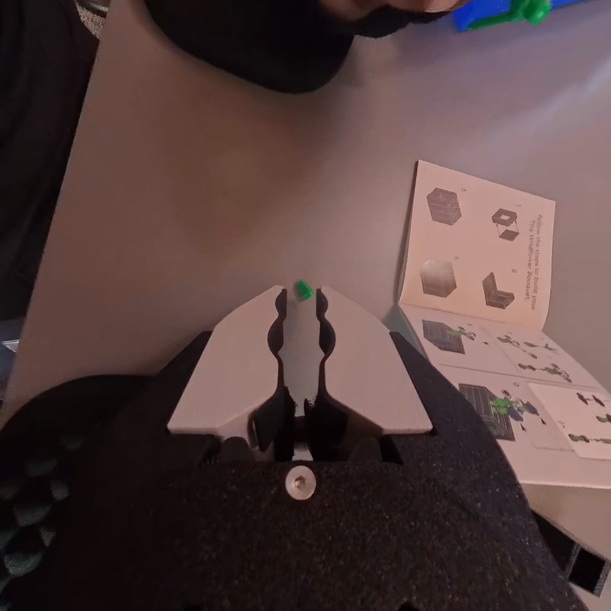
Looking through the camera, the grey table at <198, 198> is about 15.2 cm away.
The picture puts pixel <12, 117> at a depth of 12.0 cm.
Of pixel <596, 532> and pixel <506, 420>, the more distant from the viewpoint is pixel <596, 532>.
Of the two, pixel <493, 296> and pixel <197, 41>, the farther is pixel <493, 296>.
In the real scene, pixel <12, 117> and the grey table at <198, 198> are separated by 8.4 cm, point to point.
